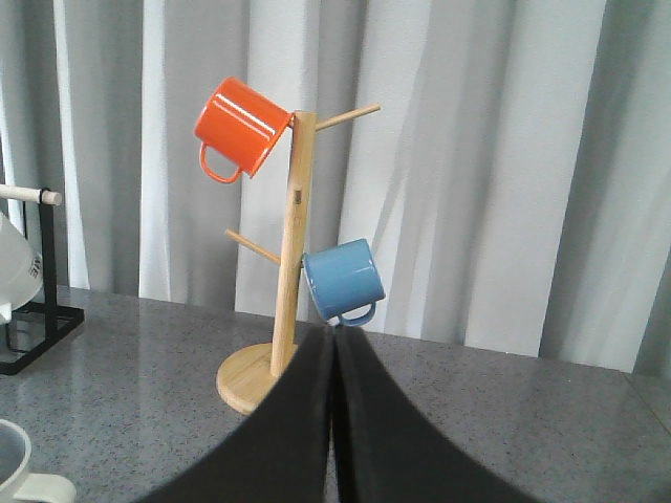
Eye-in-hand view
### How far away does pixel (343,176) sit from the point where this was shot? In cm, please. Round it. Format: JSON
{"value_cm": 67}

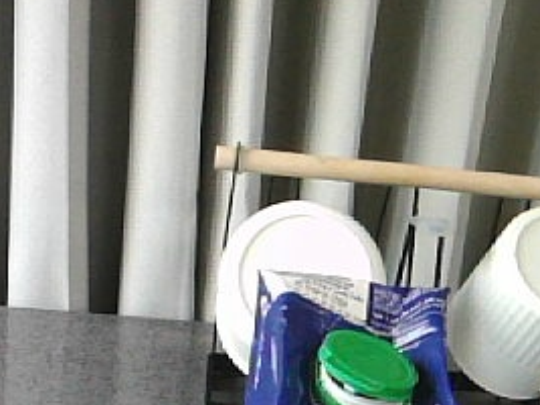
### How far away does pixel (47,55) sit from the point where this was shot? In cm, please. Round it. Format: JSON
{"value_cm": 68}

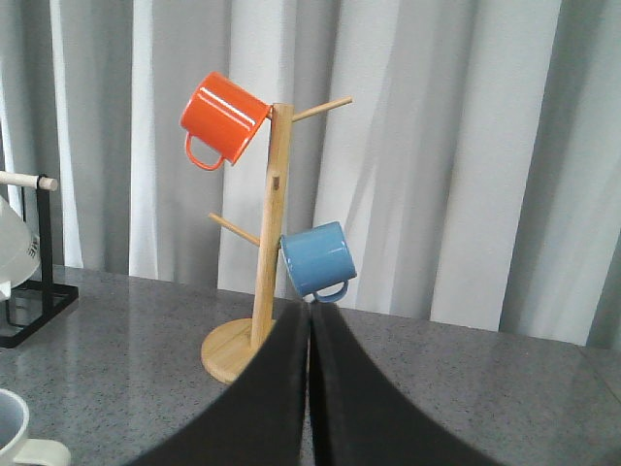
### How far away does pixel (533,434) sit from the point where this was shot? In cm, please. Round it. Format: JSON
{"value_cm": 48}

